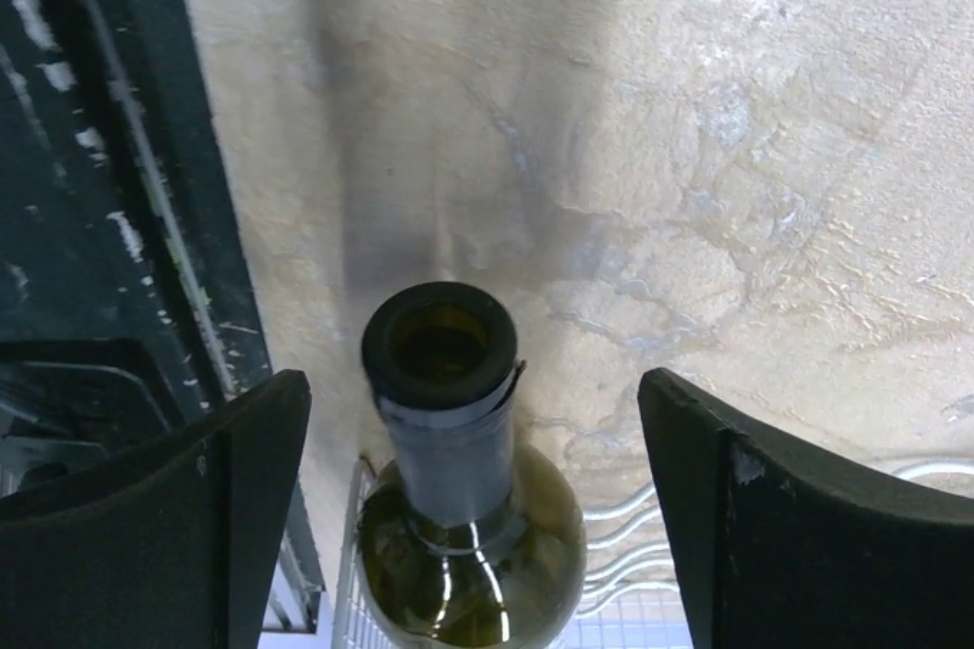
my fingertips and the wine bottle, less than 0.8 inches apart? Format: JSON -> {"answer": false}
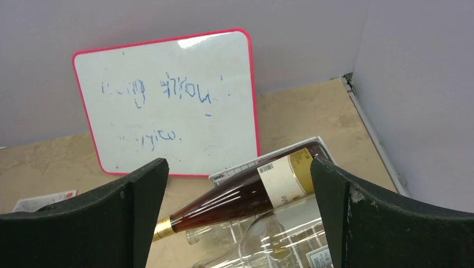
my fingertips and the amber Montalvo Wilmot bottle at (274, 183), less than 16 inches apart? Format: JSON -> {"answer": true}
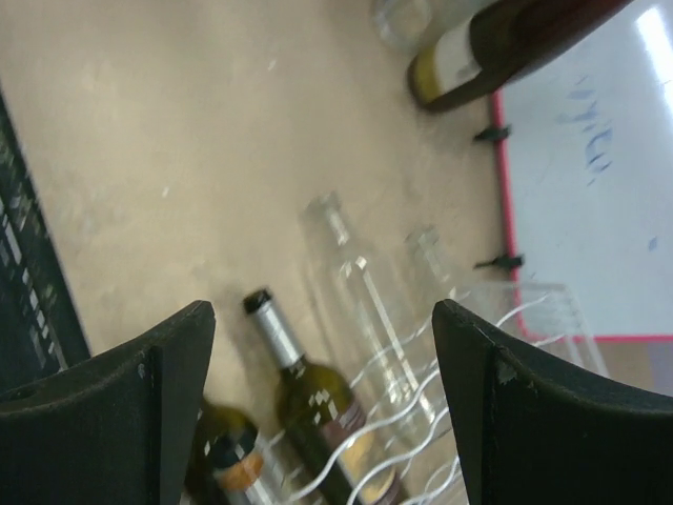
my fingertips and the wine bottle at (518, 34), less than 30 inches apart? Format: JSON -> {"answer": true}
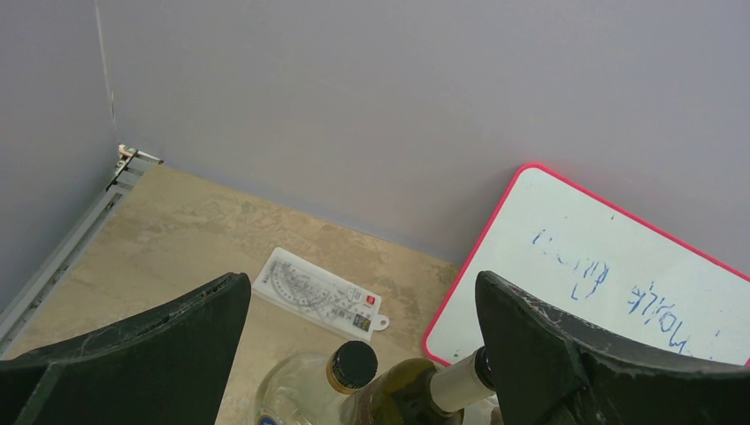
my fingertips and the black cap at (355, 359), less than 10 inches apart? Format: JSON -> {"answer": true}
